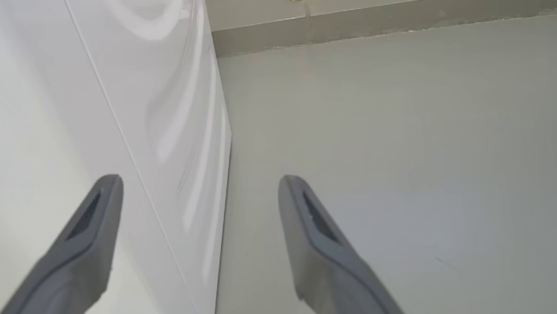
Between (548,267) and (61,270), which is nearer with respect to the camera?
(61,270)

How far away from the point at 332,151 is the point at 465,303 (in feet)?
0.896

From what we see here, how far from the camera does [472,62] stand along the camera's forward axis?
2.717 ft

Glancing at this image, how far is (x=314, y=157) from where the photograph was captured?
0.664 meters

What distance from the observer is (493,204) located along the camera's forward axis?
57.5cm

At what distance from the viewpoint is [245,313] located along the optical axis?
0.474 meters

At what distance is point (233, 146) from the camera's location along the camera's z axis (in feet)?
2.264

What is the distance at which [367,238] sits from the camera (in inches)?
21.52

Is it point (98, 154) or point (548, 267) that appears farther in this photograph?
point (548, 267)

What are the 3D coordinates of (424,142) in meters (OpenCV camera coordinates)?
(0.221, -0.025, 0.673)

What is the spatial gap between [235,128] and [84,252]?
2.168ft

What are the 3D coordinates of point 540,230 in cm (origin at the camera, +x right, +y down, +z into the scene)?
(30.1, 8.4, 54.0)

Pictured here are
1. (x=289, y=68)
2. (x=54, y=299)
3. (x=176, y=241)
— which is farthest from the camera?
(x=289, y=68)

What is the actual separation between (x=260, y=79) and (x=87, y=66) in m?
0.664

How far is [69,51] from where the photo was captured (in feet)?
0.574

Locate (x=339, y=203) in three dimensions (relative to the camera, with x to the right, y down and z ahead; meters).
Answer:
(0.082, 0.064, 0.590)

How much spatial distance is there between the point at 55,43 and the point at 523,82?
797mm

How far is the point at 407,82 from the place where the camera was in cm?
79.6

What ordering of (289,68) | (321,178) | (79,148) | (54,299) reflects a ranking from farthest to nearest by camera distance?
(289,68), (321,178), (79,148), (54,299)

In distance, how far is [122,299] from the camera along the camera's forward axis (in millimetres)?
269

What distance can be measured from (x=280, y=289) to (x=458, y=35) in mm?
699

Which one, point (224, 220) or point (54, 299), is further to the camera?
point (224, 220)

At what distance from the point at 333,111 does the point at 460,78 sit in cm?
24.1
